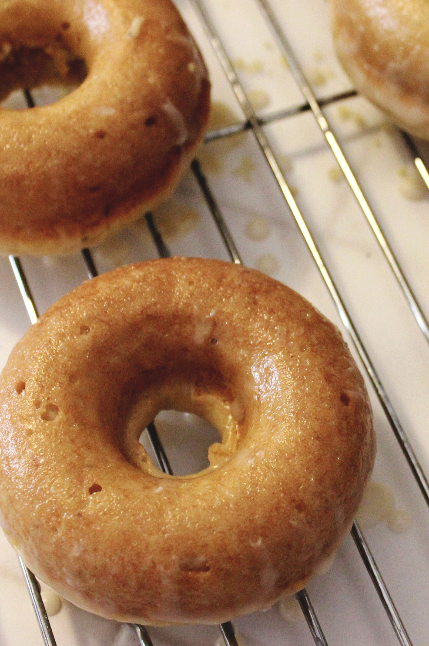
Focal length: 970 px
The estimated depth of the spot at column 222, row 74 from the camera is 0.258 meters.
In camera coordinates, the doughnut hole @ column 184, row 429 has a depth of 0.215 meters.
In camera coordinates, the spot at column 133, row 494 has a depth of 0.181 meters.
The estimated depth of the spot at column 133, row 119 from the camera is 0.214 meters.
